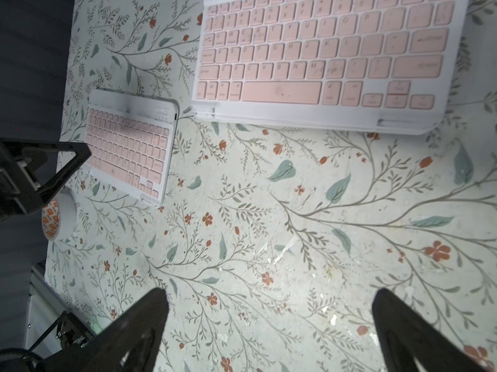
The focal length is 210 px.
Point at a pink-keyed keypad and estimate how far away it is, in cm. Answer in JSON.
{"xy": [297, 49], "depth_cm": 20.0}
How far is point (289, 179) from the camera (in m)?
0.23
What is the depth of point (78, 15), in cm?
44.2
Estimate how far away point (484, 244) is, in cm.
15.7
